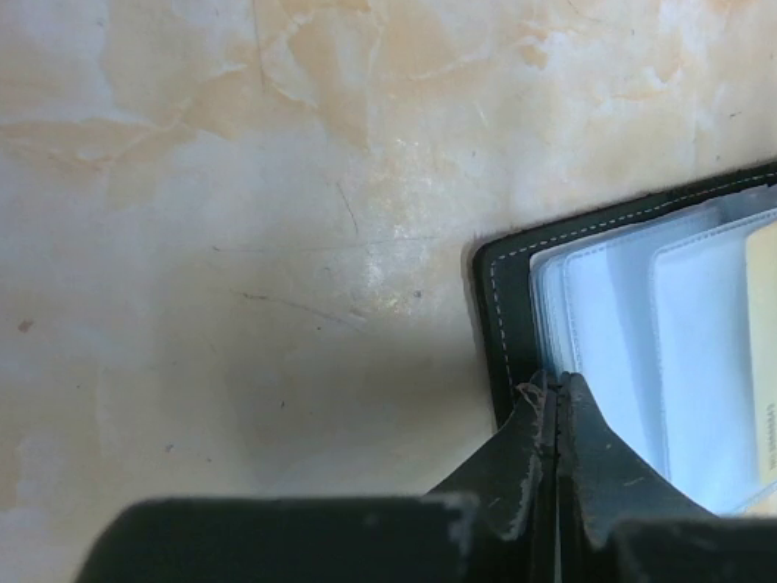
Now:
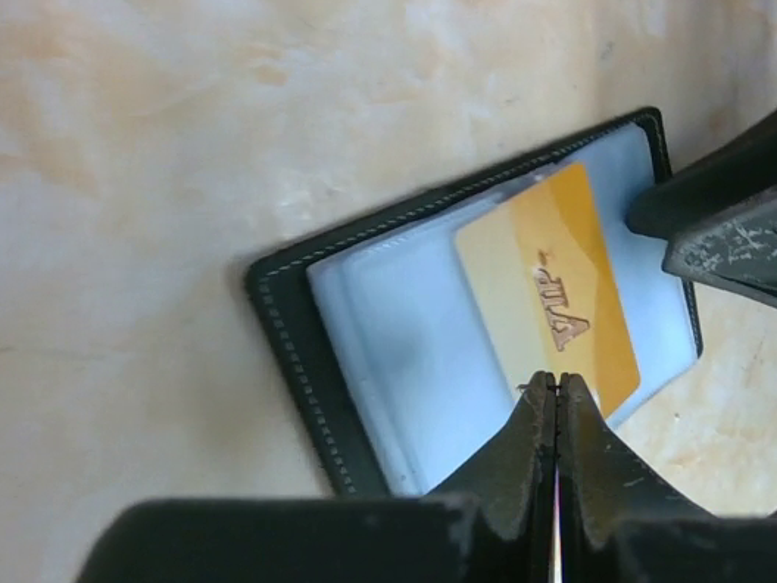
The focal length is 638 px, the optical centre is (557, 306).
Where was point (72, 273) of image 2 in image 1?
[332, 228]
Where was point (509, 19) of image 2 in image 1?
[748, 30]
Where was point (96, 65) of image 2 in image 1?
[391, 23]
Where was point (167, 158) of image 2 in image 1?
[431, 125]
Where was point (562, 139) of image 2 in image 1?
[774, 160]
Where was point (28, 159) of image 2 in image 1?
[318, 109]
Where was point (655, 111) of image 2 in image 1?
out of view
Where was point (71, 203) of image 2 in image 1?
[344, 159]
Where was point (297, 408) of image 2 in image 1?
[495, 399]
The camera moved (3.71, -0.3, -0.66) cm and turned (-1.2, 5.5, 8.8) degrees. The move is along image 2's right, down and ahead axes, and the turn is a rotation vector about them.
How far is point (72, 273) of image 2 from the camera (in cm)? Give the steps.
Match in image 1: (332, 228)
Lens distortion: small
Corrected for the turn = (332, 228) rotated by (1.2, -5.5, -8.8) degrees = (249, 253)
Shift in x = 249 - 72 = 177 px
Pixels from centre = 249 - 557 = -308 px
Depth = (focal length × move right - pixels from centre × move ahead) / shift = (638 × 3.71 - (-308) × (-0.66)) / 177 = (2366.98 - 203.28) / 177 = 2163.7 / 177 = 12.2 cm
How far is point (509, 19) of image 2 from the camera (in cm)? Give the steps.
Match in image 1: (748, 30)
Lens distortion: small
Corrected for the turn = (748, 30) rotated by (1.2, -5.5, -8.8) degrees = (640, -1)
Shift in x = 640 - 509 = 131 px
Pixels from centre = 640 - 557 = 83 px
Depth = (focal length × move right - pixels from centre × move ahead) / shift = (638 × 3.71 - 83 × (-0.66)) / 131 = (2366.98 - (-54.78)) / 131 = 2421.76 / 131 = 18.5 cm
